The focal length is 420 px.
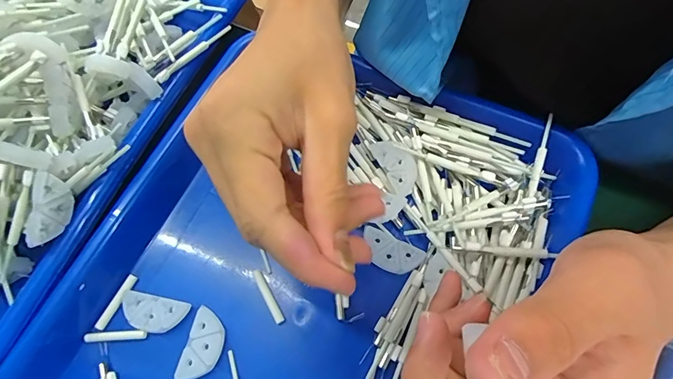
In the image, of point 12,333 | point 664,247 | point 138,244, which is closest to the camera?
point 664,247

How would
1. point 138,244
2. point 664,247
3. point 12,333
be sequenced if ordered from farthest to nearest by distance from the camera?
point 138,244
point 12,333
point 664,247

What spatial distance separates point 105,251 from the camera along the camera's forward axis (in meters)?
0.247

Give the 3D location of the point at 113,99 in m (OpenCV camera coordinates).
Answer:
(-0.153, -0.062, 0.290)

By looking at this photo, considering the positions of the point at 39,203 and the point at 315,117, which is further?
the point at 39,203

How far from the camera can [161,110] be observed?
27.1 cm

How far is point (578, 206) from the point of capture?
0.781ft

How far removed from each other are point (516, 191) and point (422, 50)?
0.335 feet

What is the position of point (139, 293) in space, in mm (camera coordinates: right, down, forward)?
(-116, 61, 248)

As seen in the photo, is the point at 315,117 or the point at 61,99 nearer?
the point at 315,117

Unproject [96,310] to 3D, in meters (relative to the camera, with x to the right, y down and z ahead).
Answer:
(-0.141, 0.071, 0.249)

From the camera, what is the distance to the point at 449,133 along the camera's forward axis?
10.51 inches

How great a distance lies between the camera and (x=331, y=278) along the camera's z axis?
0.552ft

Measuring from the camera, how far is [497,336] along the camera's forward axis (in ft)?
0.369

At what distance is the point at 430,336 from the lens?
0.141m

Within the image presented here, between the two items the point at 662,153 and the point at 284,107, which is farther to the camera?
the point at 662,153

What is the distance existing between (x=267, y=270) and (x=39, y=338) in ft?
0.411

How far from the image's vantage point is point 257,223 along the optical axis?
162 mm

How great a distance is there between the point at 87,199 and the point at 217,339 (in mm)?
112

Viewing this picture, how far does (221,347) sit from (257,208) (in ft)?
0.378

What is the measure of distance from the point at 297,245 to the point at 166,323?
0.409ft

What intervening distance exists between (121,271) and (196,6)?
18.9 centimetres

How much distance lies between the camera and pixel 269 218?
0.162m
